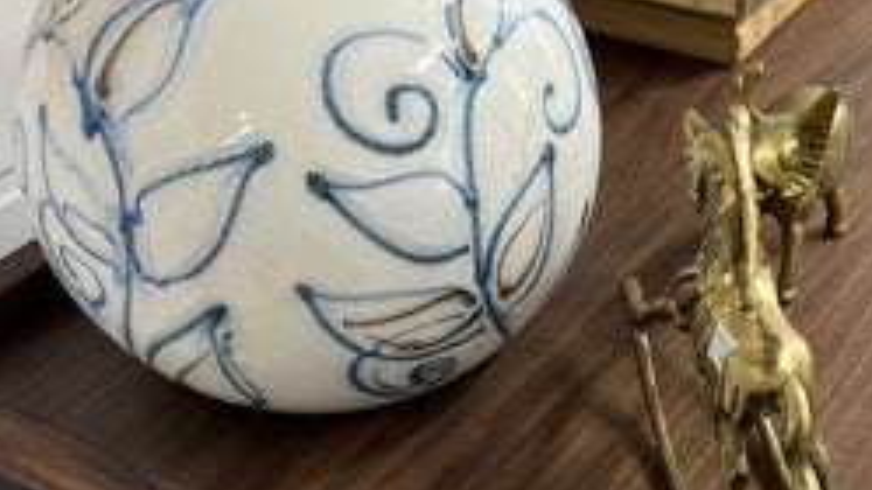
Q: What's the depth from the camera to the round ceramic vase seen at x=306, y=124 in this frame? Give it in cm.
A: It's about 78.0 centimeters away.
